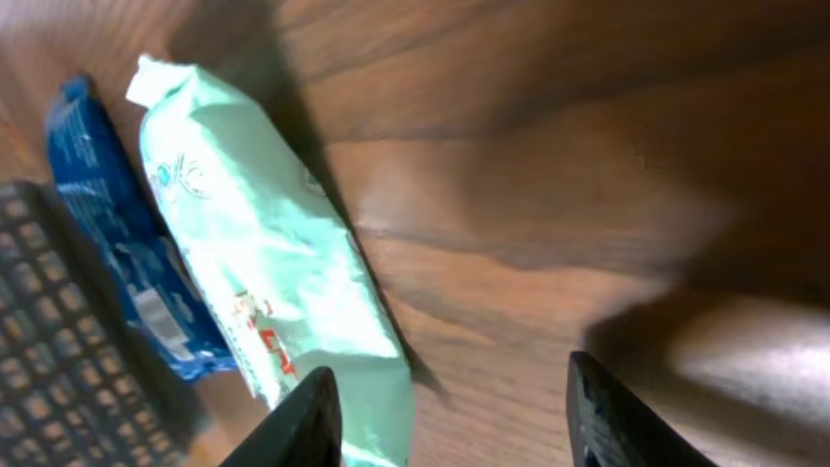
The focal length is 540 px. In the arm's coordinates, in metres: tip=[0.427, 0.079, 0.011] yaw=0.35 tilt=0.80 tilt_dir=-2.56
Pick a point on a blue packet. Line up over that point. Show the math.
Blue packet: at (164, 310)
Where the gripper would land: (518, 335)
Offset right in the image ≈ -0.219 m
Offset up in the image ≈ -0.133 m (as if seen from straight overhead; perspective puts the point's pixel above the landing spot)
Image right, in the arm's axes = (cos(yaw), sin(yaw)) = (cos(0.35), sin(0.35)) = (0.939, 0.343)
Image up, in the arm's axes = (-sin(yaw), cos(yaw)) = (-0.343, 0.939)
Move = offset right × image right + offset up × image up = -0.219 × (0.939, 0.343) + (-0.133) × (-0.343, 0.939) = (-0.160, -0.200) m
Target = tip + move = (0.427, 0.079) + (-0.160, -0.200) = (0.267, -0.121) m
Distance to move = √((-0.160)² + (-0.200)²) = 0.256 m
Already lined up (within 0.02 m)? 0.256 ≥ 0.02, so no
